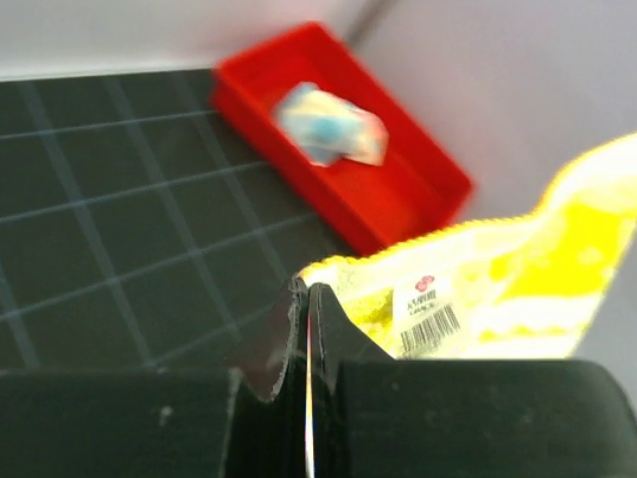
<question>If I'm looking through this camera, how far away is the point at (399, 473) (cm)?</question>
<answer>3.0 cm</answer>
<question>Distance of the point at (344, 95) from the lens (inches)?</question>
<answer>35.7 in</answer>
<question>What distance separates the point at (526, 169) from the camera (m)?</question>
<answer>0.805 m</answer>
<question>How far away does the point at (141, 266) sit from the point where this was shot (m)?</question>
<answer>0.570 m</answer>
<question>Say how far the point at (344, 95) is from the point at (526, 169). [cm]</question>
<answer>36.3 cm</answer>
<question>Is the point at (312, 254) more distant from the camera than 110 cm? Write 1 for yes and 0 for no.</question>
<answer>0</answer>
